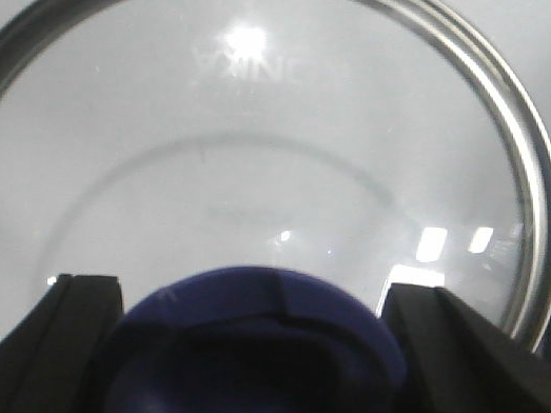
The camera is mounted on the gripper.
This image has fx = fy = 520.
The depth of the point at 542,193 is fifteen centimetres.
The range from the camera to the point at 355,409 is nine centimetres.
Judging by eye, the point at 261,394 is nine centimetres from the camera.
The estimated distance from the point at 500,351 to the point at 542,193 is eight centimetres.
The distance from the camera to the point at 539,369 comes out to eight centimetres.
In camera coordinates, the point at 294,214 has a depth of twenty-one centimetres.
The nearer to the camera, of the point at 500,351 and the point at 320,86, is the point at 500,351.
